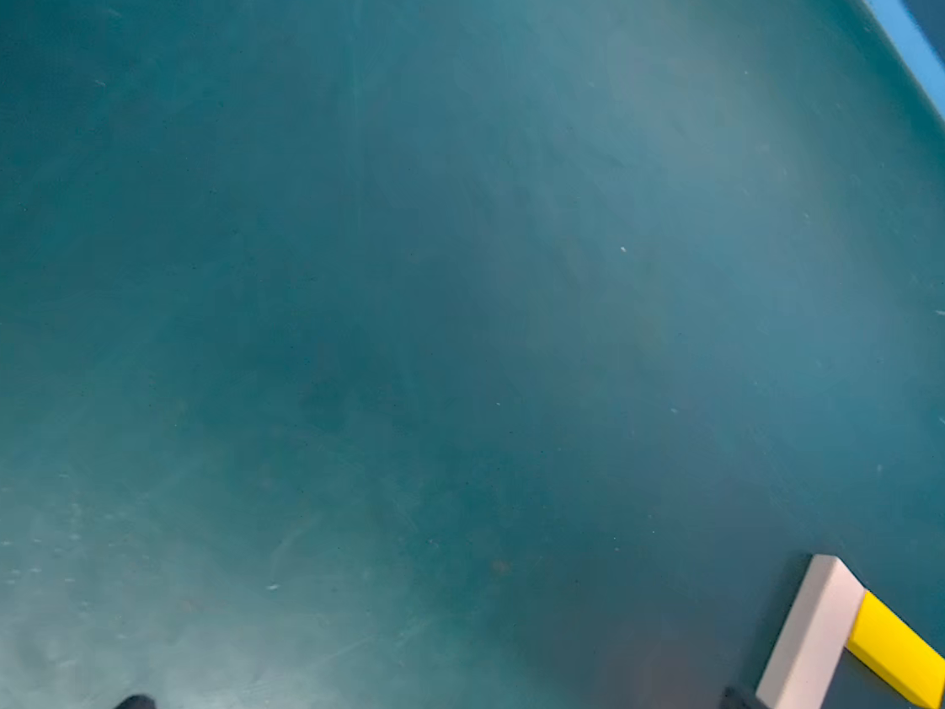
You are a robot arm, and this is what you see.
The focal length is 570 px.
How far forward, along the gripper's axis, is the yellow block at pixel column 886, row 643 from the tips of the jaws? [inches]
5.9 inches
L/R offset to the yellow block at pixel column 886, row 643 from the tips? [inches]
9.8 inches to the right
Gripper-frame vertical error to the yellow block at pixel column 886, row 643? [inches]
7.4 inches down
